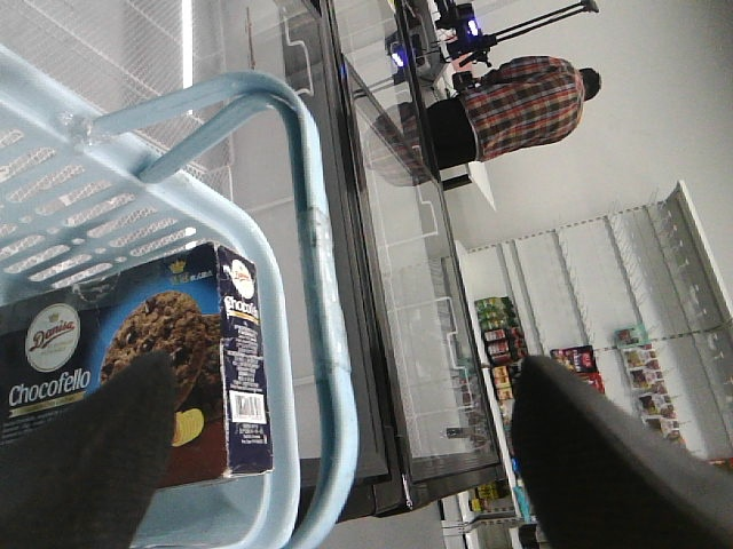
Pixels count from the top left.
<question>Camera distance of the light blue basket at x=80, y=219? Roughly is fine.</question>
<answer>about 0.31 metres</answer>
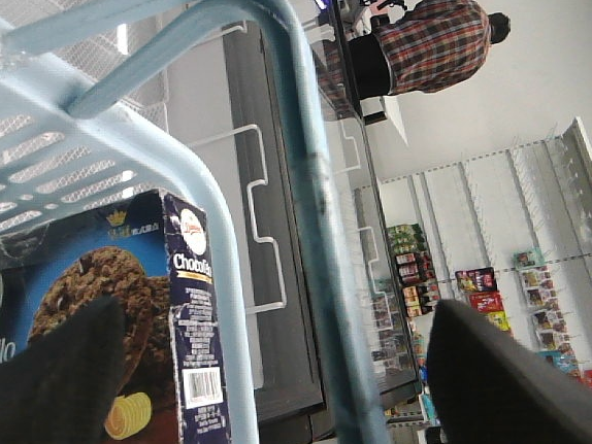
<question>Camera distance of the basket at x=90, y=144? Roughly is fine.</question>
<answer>about 0.23 metres</answer>
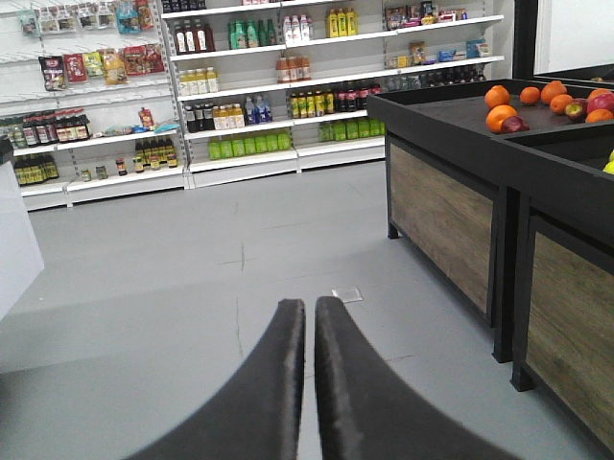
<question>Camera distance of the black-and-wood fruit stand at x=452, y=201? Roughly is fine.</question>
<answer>about 1.69 metres</answer>
